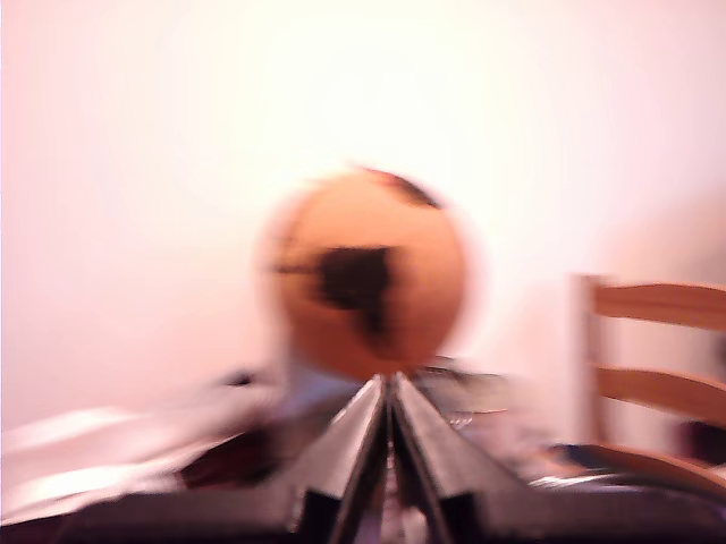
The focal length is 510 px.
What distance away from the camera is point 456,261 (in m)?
0.512

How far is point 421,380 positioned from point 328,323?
0.157 meters

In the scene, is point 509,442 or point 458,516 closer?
point 458,516

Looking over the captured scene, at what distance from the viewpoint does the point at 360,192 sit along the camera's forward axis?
0.486m

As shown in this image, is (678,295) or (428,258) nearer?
(428,258)

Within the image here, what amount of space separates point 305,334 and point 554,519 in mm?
463

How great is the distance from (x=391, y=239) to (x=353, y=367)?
142 millimetres

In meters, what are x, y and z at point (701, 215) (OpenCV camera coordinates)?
(0.656, -0.106, 1.012)

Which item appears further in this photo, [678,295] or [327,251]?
[678,295]

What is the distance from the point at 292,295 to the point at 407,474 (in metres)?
0.411

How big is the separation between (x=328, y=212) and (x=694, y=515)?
44.3cm

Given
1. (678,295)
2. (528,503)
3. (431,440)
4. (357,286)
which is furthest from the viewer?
(678,295)

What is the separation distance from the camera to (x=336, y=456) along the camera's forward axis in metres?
0.090

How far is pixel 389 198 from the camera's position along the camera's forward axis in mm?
485

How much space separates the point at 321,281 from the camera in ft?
1.573

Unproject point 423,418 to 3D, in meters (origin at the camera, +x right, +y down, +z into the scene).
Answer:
(0.011, 0.030, 0.103)

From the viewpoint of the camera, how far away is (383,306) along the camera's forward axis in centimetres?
47.1

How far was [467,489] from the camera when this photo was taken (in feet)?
0.252

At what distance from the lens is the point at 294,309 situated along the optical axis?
0.502 metres

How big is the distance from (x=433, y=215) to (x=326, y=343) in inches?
6.44

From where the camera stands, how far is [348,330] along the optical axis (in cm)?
48.2

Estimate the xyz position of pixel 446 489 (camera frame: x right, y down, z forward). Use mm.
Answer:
(12, 33, 77)

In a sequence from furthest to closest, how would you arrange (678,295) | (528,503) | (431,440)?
(678,295) > (431,440) > (528,503)
